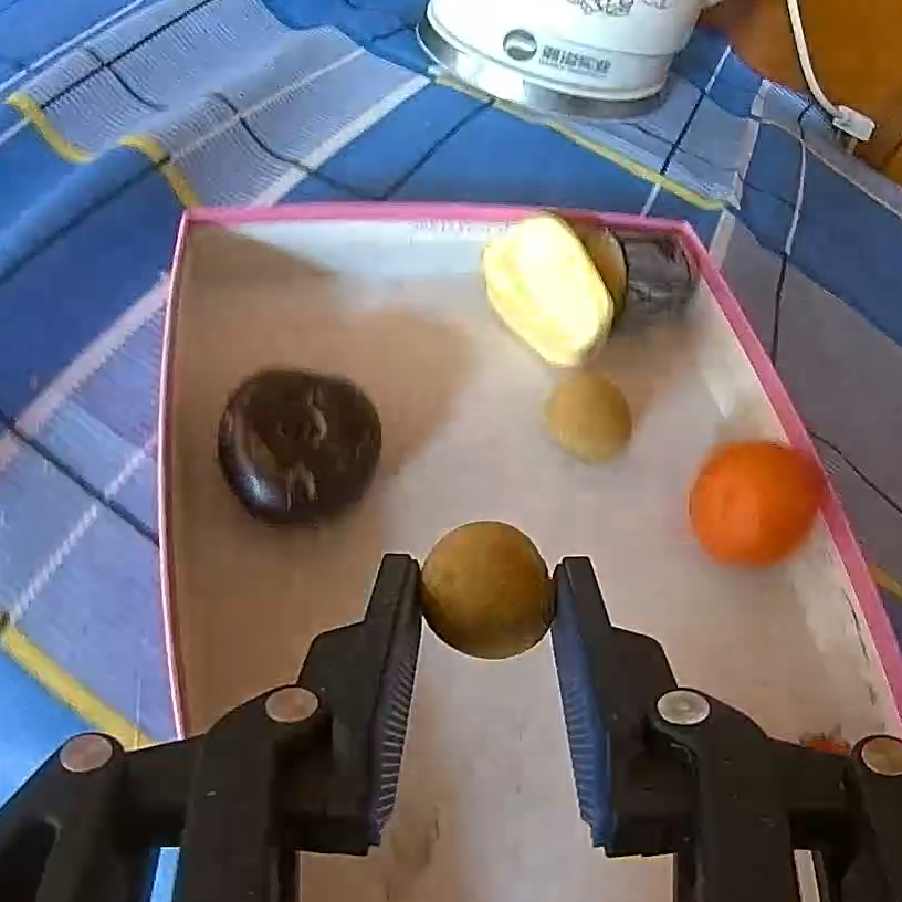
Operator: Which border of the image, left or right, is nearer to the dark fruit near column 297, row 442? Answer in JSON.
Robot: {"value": "left"}
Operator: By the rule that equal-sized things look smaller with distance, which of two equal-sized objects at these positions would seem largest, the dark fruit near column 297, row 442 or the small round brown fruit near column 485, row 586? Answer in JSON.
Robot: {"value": "the small round brown fruit"}
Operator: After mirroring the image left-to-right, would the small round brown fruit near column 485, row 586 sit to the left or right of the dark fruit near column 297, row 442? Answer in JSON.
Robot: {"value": "left"}
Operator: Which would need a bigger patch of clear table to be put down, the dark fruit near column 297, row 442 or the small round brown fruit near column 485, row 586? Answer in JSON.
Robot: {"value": "the dark fruit"}
